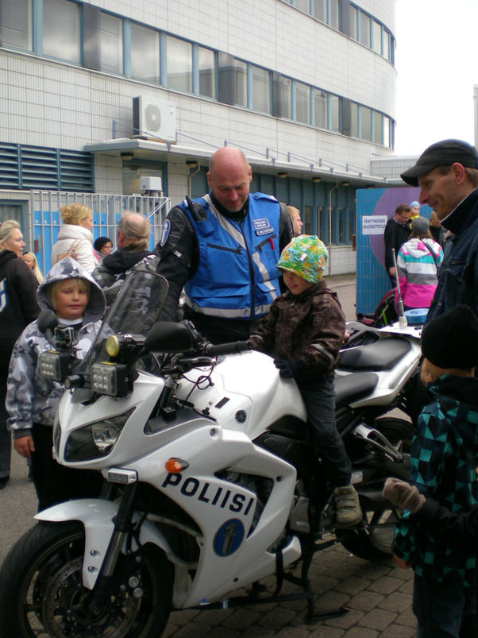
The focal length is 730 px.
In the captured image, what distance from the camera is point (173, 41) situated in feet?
63.7

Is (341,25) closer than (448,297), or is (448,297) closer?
(448,297)

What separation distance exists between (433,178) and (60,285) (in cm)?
190

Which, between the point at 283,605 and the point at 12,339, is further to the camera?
the point at 12,339

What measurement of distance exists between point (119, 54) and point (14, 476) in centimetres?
1445

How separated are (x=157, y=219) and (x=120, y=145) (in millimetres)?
1923

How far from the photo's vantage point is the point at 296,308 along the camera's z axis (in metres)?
3.47

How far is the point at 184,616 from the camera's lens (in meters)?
3.41

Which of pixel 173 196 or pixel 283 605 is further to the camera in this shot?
pixel 173 196

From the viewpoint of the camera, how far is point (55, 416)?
3.35m

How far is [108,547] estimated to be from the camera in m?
2.71

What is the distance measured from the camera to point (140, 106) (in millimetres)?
17508

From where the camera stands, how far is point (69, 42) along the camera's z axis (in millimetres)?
16435

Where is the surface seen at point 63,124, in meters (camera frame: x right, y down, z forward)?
(-3.97, -4.41, 16.35)

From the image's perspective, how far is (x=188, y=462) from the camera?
2.80m

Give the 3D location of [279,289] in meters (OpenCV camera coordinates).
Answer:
(0.23, -0.17, 4.15)

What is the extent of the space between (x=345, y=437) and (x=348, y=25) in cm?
2890

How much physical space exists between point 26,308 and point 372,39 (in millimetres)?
29903

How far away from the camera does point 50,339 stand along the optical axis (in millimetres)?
3171

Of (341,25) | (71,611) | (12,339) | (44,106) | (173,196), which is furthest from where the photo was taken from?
(341,25)

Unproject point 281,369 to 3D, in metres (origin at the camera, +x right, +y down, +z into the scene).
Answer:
(0.19, 0.22, 3.19)

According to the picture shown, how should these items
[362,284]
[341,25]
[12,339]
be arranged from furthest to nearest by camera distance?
1. [341,25]
2. [362,284]
3. [12,339]

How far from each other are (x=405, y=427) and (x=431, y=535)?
1639 millimetres
